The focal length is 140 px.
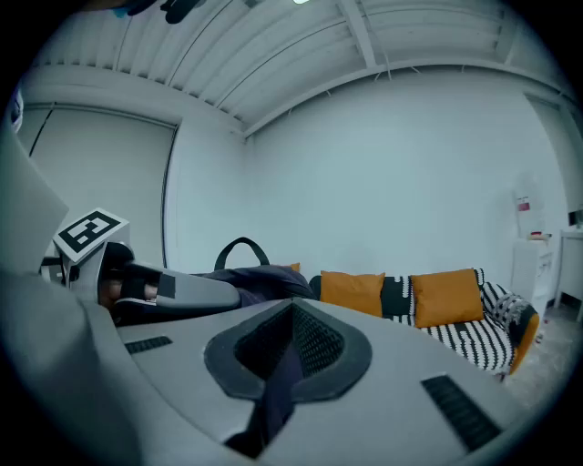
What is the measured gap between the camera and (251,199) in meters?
1.914

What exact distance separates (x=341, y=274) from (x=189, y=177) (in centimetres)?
189.3

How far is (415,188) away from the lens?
903 millimetres

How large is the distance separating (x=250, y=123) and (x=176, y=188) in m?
1.537

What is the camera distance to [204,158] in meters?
1.455

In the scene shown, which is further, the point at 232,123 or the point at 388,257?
the point at 232,123

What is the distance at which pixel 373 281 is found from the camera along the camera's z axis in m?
0.909

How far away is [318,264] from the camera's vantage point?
1376 mm

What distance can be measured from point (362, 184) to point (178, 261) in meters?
1.952

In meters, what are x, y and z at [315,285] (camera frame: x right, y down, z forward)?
(0.235, 0.527, 1.307)

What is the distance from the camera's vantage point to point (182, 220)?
1.237 meters

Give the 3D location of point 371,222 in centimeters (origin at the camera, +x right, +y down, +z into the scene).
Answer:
(70.2, -8.7, 112.2)

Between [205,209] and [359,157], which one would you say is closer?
[359,157]

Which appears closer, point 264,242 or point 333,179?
point 333,179

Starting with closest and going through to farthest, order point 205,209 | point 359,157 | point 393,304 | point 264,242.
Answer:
point 393,304 < point 359,157 < point 205,209 < point 264,242

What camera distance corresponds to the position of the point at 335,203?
129.8 cm

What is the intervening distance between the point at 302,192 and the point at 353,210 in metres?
0.588

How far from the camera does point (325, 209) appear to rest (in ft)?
4.440

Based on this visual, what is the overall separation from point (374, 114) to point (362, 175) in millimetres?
726

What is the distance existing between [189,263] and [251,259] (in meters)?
0.796

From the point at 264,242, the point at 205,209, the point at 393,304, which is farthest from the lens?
the point at 264,242

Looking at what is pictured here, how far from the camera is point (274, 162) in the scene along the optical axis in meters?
1.719

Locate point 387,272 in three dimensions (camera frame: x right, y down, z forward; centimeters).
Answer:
(82.1, 34.6, 102.1)
